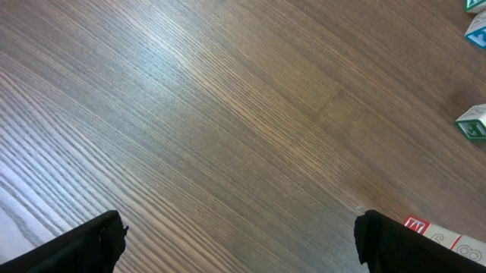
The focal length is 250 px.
1. Along the approach axis only, how far from the fingertips to the green-lettered cube at (471, 121)?
a) 106 millimeters b) 181 millimeters
b
2. Find the left/right offset of the green-lettered cube at (471, 121) relative to the tips of the gripper.
a) left 253 millimeters b) right 253 millimeters
b
